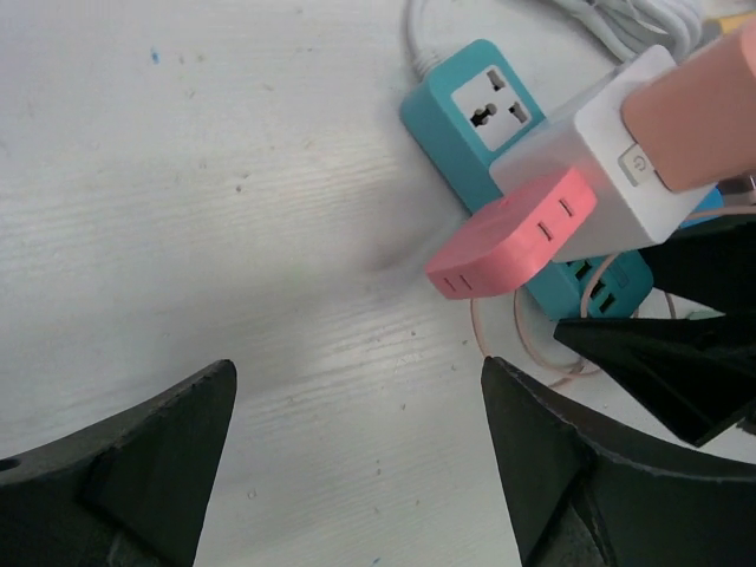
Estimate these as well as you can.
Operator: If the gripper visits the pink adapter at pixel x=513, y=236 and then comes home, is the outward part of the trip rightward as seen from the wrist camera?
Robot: Yes
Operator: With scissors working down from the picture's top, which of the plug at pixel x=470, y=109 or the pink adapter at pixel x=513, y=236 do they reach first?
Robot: The plug
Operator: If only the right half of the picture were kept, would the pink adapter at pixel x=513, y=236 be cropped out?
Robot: No
